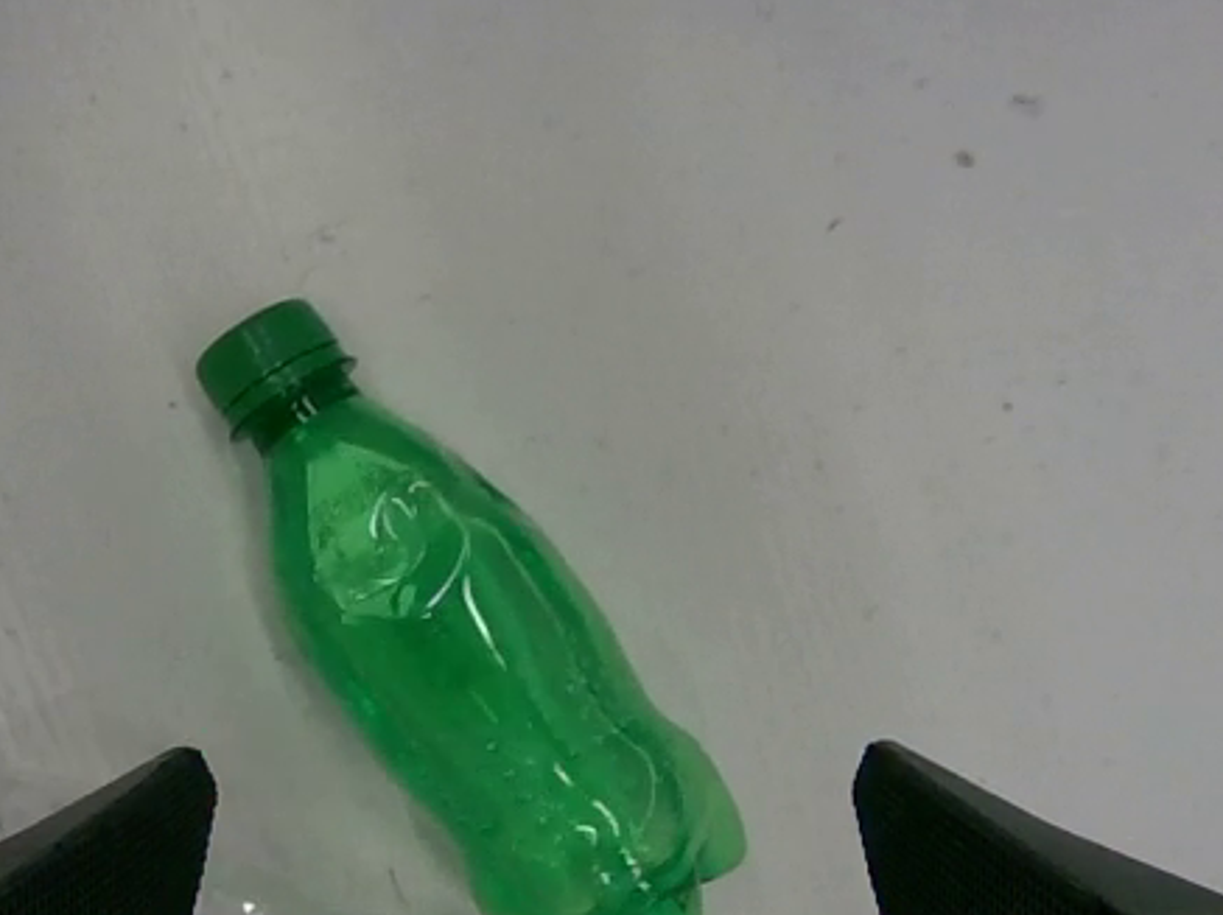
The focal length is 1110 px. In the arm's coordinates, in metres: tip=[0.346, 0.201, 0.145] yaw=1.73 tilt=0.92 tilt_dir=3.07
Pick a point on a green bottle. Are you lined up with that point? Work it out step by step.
Green bottle: at (479, 664)
Going straight down, the gripper lands at: (424, 700)
Gap right in the picture ≈ 0.010 m
Gap up in the picture ≈ 0.008 m
Picture right, in the arm's axes = (cos(yaw), sin(yaw)) = (cos(1.73), sin(1.73)) = (-0.159, 0.987)
Picture up, in the arm's axes = (-sin(yaw), cos(yaw)) = (-0.987, -0.159)
Move = gap right × picture right + gap up × picture up = 0.010 × (-0.159, 0.987) + 0.008 × (-0.987, -0.159) = (-0.009, 0.009) m
New position = tip + move = (0.346, 0.201) + (-0.009, 0.009) = (0.337, 0.210) m
Distance to move = √((-0.009)² + 0.009²) = 0.013 m
Lined up (within 0.02 m)? 0.013 < 0.02, so yes
